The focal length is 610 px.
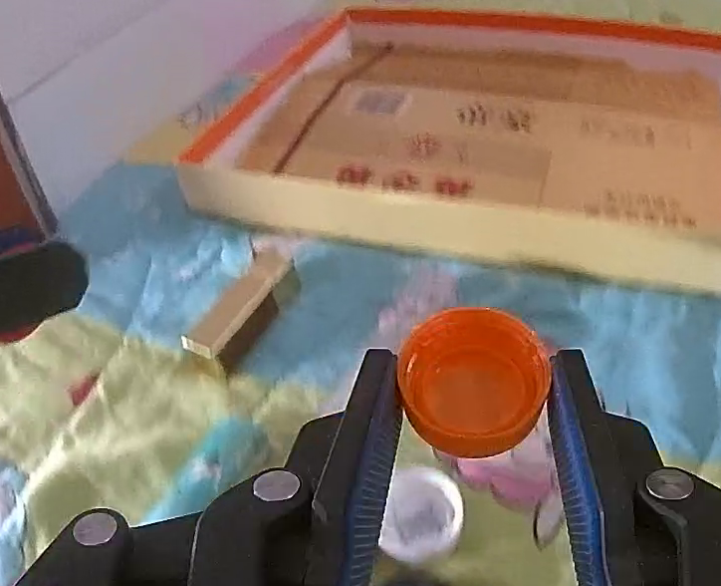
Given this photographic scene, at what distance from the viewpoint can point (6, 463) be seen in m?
0.23

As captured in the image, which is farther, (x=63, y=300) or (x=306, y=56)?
(x=306, y=56)

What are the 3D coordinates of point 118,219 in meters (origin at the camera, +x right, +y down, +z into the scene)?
(-0.147, -0.039, 0.347)

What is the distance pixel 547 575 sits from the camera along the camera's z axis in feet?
0.57

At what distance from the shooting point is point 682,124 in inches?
12.55

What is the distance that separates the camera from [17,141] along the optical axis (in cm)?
32.9

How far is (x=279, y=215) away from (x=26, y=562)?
204mm

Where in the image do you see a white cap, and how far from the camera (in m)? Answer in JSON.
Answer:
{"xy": [423, 513], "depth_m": 0.190}

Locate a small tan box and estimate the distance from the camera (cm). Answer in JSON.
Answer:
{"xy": [244, 314], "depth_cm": 25.7}

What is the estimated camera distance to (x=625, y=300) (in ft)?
0.79

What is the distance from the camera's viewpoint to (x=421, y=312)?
0.24m

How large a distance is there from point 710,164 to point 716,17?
26.7 cm

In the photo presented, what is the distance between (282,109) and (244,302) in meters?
0.18

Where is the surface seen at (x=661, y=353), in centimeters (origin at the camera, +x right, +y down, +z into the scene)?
(11.6, 2.6, 22.0)

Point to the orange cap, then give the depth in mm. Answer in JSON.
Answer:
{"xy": [473, 381], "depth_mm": 123}

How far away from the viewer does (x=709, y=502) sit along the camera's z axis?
0.215 ft

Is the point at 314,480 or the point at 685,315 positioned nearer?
the point at 314,480

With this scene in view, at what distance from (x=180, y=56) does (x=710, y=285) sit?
40.2cm

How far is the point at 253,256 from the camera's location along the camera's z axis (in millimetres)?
299

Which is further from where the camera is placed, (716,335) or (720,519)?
(716,335)
